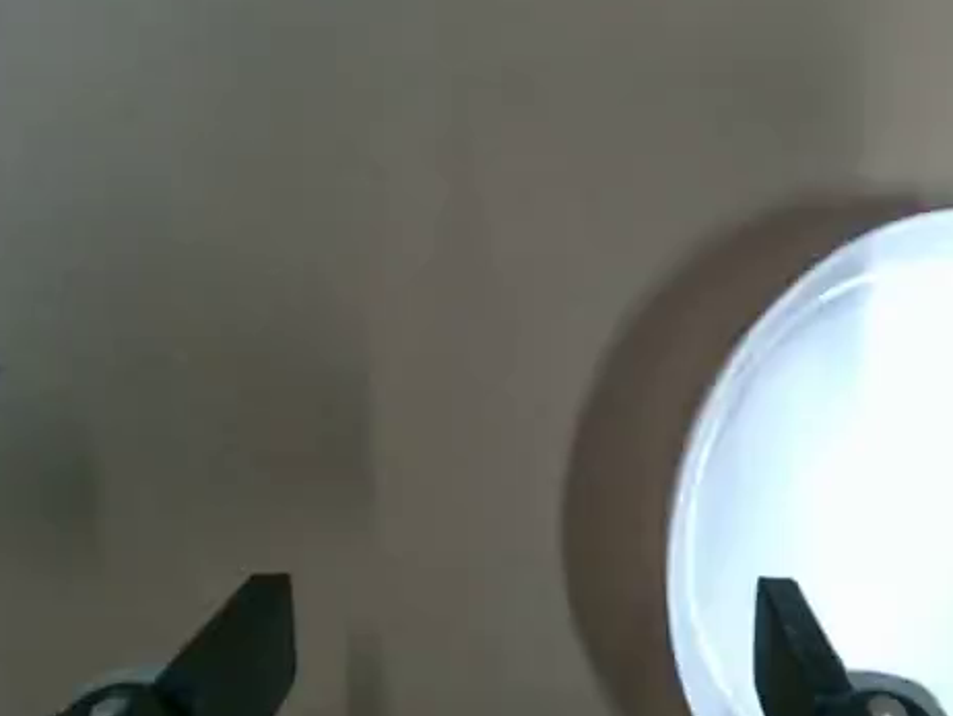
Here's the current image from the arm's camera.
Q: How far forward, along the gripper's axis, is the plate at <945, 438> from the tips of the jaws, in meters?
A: 0.085 meters
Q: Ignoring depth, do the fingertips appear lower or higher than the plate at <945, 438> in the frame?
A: lower
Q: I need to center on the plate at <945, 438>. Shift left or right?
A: right
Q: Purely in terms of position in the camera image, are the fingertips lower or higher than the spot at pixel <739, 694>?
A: higher
